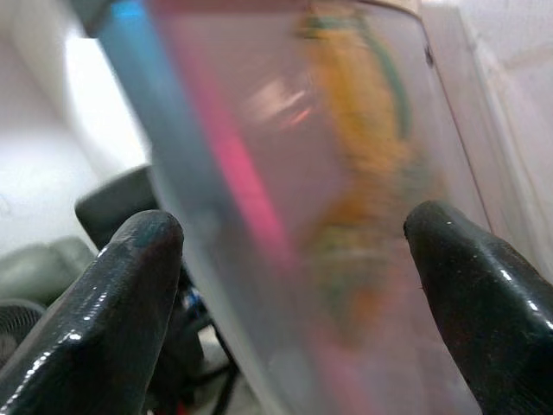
> What's the z-distance of the spot at (x=499, y=379) from the camera (inches)? Answer in JSON.
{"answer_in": 2.5}
> camera to the spot at (x=145, y=386) distance pls
In inches, please. Answer in JSON.
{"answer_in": 3.0}
> I need to know: is the spot at (x=512, y=260) over 5 inches from the camera? Answer in JSON.
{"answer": false}
> does the camera sit more than 2 inches from the spot at (x=455, y=233)
Answer in JSON.
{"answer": true}
